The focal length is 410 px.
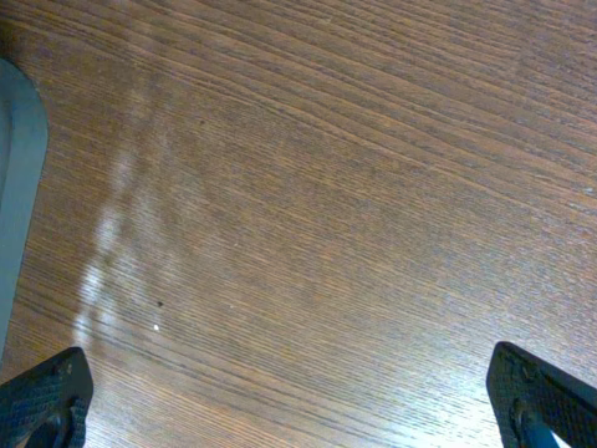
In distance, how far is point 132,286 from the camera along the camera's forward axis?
0.237 meters

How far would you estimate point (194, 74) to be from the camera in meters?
0.206

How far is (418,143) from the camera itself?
0.194 meters

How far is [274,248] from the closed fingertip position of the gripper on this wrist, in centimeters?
12.4

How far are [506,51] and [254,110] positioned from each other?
12.0cm

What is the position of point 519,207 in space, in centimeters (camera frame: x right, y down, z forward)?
(10.5, -0.8, 19.3)

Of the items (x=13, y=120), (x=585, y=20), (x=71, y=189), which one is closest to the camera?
(x=585, y=20)

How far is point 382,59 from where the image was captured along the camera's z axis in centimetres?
19.0

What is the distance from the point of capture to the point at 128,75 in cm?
21.1

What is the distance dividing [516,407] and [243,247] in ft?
0.521

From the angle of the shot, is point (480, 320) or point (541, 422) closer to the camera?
point (541, 422)

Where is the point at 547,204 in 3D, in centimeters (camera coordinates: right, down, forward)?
(11.7, -0.9, 19.0)

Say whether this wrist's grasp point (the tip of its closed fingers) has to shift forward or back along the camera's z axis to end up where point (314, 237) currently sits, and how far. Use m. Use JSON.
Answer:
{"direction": "forward", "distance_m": 0.117}

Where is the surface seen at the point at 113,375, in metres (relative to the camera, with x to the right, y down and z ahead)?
(-0.117, 0.096, 0.252)

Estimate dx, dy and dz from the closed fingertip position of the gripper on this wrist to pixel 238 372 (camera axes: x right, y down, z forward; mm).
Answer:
(-33, 54, 141)

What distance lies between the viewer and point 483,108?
187 mm

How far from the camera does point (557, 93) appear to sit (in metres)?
0.181

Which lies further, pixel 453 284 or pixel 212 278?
pixel 212 278

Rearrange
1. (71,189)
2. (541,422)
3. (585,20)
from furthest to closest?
(71,189), (585,20), (541,422)

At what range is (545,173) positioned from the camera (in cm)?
18.8

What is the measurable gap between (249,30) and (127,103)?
0.076m

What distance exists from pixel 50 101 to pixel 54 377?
0.635ft

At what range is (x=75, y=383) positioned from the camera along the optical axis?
89 millimetres

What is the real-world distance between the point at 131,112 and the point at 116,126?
0.012 metres

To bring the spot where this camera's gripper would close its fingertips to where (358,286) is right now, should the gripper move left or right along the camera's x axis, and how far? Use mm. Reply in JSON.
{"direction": "right", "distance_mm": 34}

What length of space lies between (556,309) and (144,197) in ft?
0.728

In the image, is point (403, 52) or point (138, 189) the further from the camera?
point (138, 189)
